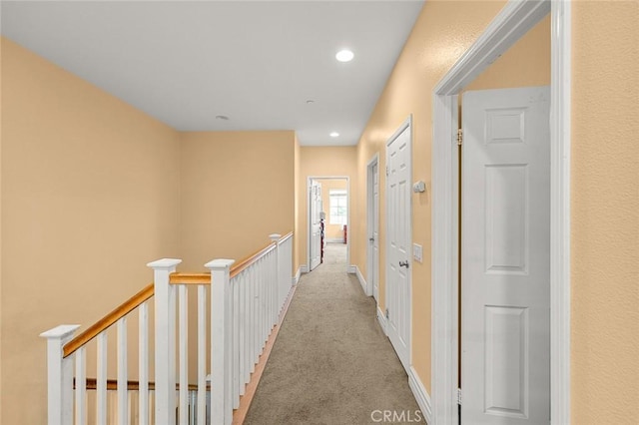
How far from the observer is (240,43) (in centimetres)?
232

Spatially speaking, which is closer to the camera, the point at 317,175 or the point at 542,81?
the point at 542,81

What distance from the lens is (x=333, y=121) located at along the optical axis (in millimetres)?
4434

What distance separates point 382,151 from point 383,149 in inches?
2.6

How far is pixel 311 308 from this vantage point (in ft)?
12.6

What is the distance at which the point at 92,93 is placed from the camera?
10.3 feet

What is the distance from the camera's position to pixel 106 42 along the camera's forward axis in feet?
7.60

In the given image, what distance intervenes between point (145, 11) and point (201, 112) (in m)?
2.17

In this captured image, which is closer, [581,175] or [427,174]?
[581,175]

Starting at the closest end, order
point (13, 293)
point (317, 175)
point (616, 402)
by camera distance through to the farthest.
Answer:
point (616, 402), point (13, 293), point (317, 175)

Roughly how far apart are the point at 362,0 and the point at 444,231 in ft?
5.09

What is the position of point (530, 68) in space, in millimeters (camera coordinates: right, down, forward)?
(1179, -805, 1591)

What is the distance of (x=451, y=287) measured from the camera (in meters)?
1.63

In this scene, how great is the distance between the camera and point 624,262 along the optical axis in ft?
2.14

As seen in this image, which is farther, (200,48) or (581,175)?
(200,48)

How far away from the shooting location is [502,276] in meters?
1.54

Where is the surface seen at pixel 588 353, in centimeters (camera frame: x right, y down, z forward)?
(69, 36, 73)

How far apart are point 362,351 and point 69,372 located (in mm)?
2165

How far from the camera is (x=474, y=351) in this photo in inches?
61.6

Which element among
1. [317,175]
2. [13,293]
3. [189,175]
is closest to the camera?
[13,293]

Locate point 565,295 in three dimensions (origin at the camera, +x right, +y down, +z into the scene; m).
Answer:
(0.68, 0.23, 0.79)

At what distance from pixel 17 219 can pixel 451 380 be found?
347cm

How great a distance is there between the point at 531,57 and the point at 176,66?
285 cm
